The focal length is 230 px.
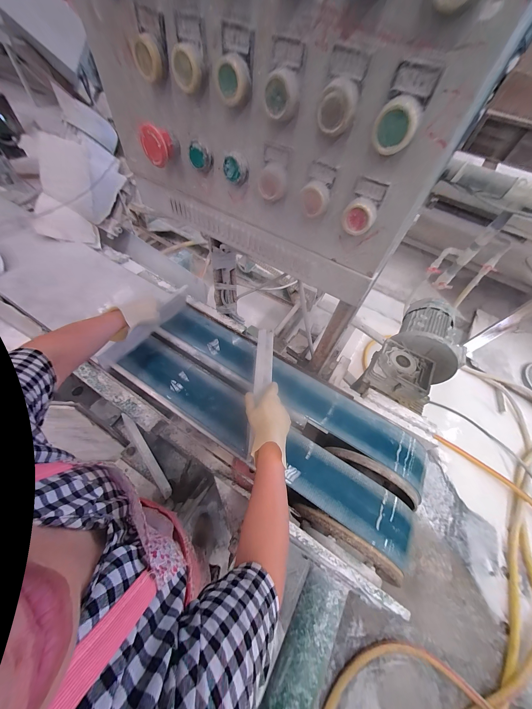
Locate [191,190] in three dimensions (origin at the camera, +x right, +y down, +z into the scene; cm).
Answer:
(-10.5, -23.0, 32.9)

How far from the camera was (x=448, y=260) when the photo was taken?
1.445m

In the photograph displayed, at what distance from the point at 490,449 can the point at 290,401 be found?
158.4 centimetres

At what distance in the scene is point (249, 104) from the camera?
8.68 inches

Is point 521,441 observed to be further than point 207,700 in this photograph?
Yes

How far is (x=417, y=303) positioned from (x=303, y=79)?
78.9cm

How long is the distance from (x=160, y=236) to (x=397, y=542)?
2379 millimetres

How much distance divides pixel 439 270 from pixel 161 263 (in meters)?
1.646

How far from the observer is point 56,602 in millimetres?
62

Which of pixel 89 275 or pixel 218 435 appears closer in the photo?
pixel 218 435

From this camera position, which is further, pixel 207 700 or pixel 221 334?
pixel 221 334

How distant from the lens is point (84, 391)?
2.756ft

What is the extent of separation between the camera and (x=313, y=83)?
0.188 m

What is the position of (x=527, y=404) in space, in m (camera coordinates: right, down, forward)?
(1.746, 0.334, 1.566)

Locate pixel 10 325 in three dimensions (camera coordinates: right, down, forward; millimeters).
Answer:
(-780, -89, 716)

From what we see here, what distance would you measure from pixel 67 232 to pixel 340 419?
118.2 cm

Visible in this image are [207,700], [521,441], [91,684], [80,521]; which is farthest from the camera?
[521,441]

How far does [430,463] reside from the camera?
133.5 centimetres

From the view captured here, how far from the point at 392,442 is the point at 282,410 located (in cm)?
33.7

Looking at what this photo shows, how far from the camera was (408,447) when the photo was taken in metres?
0.610

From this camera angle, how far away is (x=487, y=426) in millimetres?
1523

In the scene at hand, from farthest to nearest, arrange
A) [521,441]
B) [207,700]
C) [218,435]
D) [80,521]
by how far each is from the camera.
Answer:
1. [521,441]
2. [218,435]
3. [80,521]
4. [207,700]

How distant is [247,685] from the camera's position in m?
0.182
